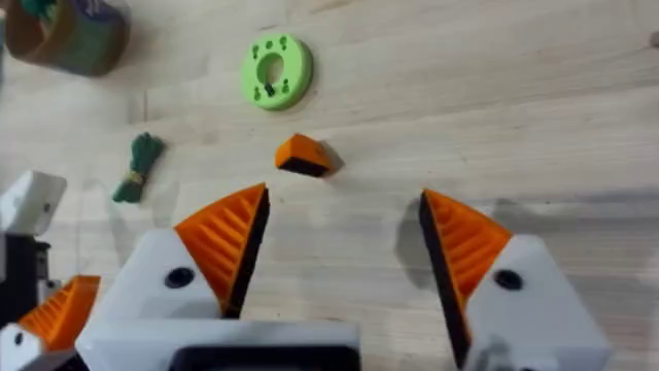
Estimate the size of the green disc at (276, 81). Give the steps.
True size: about 8.7 cm
Edges: (276, 34), (276, 109)
Size in the image = 109 - 34 = 75 px
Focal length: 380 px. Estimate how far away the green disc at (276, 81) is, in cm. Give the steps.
Distance from the camera = focal length * true size / size in the image = 380 * 8.7 / 75 = 44.1 cm
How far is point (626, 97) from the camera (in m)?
0.30
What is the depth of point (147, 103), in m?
0.54
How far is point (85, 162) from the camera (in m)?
0.59
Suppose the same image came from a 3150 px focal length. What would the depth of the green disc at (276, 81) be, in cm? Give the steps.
Distance from the camera = focal length * true size / size in the image = 3150 * 8.7 / 75 = 365.4 cm
